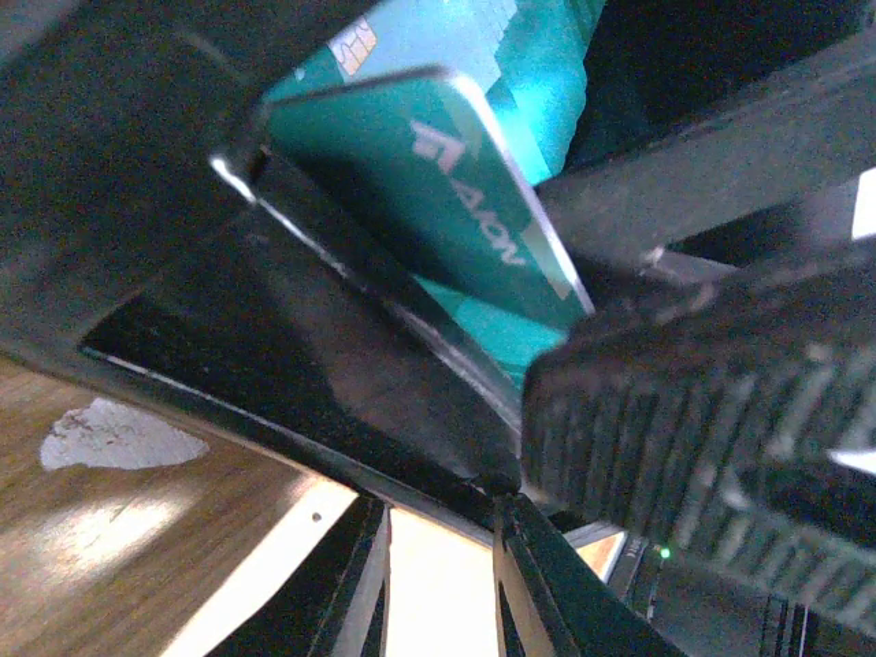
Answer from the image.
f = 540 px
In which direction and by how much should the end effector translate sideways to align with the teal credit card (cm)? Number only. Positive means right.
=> -0.4
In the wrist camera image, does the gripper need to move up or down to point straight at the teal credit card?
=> up
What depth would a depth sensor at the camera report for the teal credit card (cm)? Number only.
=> 5.1
